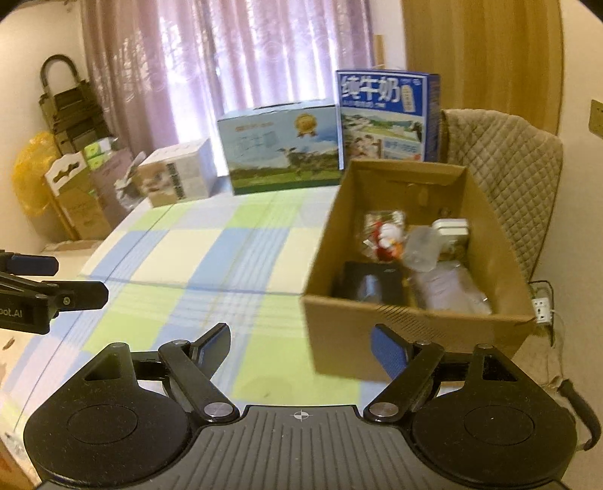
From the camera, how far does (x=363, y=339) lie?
241 millimetres

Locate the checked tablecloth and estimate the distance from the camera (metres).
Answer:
[211,271], 0.474 metres

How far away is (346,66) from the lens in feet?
3.776

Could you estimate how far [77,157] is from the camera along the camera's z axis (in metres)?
1.200

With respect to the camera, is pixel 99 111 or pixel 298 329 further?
pixel 99 111

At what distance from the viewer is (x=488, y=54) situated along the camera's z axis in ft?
1.449

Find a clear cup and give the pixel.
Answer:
(420, 249)

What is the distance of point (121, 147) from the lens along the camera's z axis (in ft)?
4.289

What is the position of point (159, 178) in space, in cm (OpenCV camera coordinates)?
(-37.0, -21.6, 64.8)

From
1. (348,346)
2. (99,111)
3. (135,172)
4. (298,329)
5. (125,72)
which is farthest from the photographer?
(99,111)

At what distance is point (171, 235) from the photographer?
1.912ft

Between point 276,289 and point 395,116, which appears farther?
point 395,116

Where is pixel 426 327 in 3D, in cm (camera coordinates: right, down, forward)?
(10.1, 5.4, 20.9)

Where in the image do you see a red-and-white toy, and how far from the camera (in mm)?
(386, 241), 382 mm

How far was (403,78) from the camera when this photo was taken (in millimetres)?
451

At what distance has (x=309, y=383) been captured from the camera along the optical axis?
0.984 ft

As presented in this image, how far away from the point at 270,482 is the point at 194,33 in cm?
176.2

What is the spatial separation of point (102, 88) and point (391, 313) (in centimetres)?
224.1

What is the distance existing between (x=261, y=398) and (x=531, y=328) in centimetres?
28.5

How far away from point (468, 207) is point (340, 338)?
334 mm

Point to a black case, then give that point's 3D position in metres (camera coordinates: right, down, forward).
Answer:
[371, 285], at (0.088, 0.030, 0.345)
